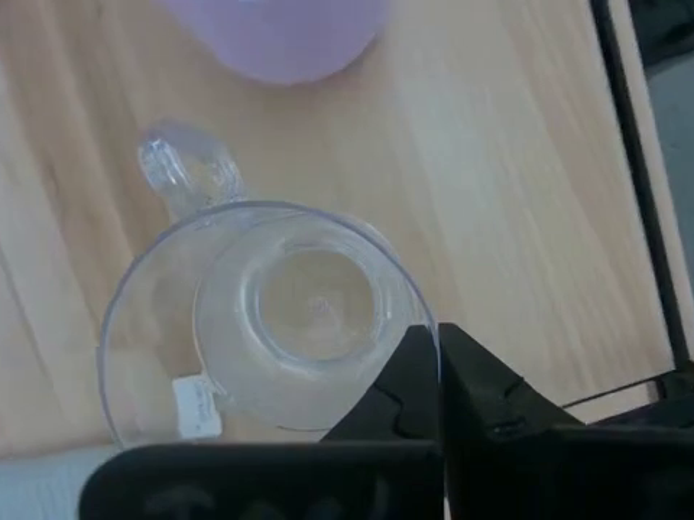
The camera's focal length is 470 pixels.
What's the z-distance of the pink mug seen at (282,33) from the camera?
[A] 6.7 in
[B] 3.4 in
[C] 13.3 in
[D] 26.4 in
C
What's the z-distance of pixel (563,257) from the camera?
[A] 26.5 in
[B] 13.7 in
B
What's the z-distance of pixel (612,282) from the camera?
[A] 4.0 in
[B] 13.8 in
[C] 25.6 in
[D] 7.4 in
B
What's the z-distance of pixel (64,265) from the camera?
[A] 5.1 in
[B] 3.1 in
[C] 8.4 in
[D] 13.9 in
D
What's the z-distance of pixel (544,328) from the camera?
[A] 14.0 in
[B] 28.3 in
A
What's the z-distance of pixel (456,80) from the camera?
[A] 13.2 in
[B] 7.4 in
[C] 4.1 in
A
